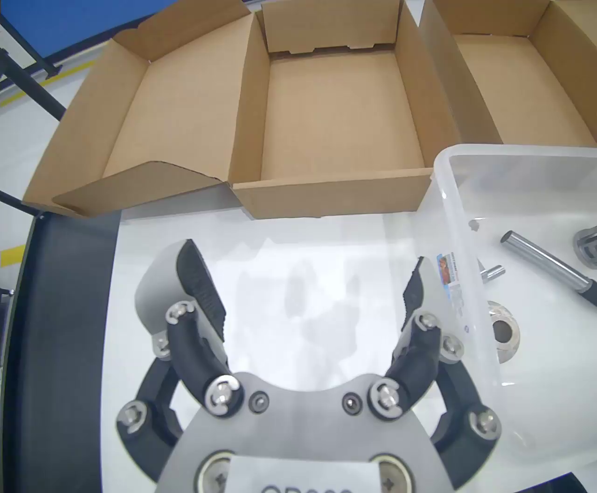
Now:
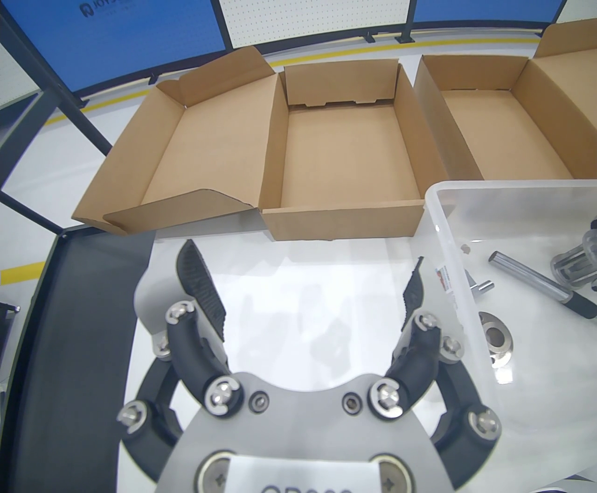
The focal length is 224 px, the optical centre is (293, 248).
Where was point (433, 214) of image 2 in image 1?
[442, 185]
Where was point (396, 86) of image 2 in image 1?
[397, 27]
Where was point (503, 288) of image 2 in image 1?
[515, 273]
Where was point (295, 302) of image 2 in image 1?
[278, 290]
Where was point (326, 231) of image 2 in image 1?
[313, 207]
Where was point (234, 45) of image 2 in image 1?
out of view
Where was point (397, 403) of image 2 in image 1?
on the gripper
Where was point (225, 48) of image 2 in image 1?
out of view
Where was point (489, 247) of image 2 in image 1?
[503, 223]
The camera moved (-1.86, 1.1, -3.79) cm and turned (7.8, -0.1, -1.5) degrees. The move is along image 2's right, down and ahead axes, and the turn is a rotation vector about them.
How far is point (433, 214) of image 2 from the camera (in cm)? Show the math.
Same point in image 1: (442, 185)
Lens distortion: small
Corrected for the turn = (442, 185) rotated by (-7.8, 0.1, 1.5) degrees = (440, 221)
Parallax in x = 440 − 433 = 7 px, too small to triangulate
Depth ≈ 20.5 cm
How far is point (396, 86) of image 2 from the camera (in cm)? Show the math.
Same point in image 1: (397, 27)
Lens distortion: too large to triangulate
Depth ≈ 39.0 cm
